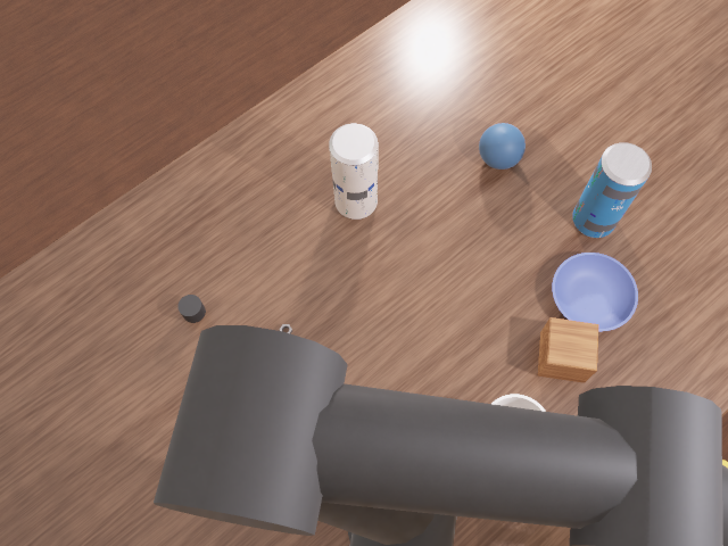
Seen from the camera, the block located at (x=568, y=349) lies at a depth of 783 mm.
The camera depth at point (x=615, y=306) is 851 mm.
The nearer to the camera, of the can located at (x=611, y=189) and point (x=166, y=143), is the can located at (x=611, y=189).
Comparing point (x=48, y=55) with the bowl located at (x=595, y=290), the nearer to the camera is the bowl located at (x=595, y=290).
Measured from the camera, the farther of point (x=149, y=313) and point (x=436, y=478) is point (x=149, y=313).
Looking through the camera, point (x=609, y=131) is about 952 mm away.
